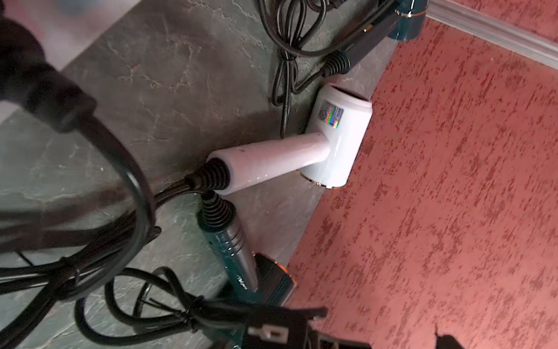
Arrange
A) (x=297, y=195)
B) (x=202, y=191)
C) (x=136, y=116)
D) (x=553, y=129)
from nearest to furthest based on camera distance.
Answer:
(x=136, y=116) < (x=202, y=191) < (x=297, y=195) < (x=553, y=129)

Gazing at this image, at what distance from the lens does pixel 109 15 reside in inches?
4.95

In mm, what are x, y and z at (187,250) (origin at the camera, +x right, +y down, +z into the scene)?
(-80, 66, 311)

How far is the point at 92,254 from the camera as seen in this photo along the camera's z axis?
0.18 meters

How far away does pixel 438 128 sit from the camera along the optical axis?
2.180 ft

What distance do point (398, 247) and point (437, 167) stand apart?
0.19m

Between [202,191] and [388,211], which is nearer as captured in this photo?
[202,191]

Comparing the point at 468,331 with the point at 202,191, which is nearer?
the point at 202,191

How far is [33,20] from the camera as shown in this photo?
0.11 m

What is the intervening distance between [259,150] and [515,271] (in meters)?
0.62

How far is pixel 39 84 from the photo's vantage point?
7.9cm

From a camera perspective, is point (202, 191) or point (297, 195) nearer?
point (202, 191)

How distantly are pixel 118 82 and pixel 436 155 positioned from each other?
25.62 inches

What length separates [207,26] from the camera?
206 mm

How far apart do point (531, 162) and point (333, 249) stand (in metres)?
0.47

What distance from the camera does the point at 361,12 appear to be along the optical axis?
40.2 centimetres

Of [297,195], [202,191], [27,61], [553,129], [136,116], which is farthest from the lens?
[553,129]

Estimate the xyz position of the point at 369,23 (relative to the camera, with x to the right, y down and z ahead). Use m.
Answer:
(0.114, -0.176, 0.379)

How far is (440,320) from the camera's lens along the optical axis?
627 mm

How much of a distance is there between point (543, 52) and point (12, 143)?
82.9 centimetres

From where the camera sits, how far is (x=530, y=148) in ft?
1.94

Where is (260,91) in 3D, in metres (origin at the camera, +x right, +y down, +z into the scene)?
(-0.013, -0.069, 0.292)

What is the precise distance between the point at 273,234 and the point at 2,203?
37.9 cm
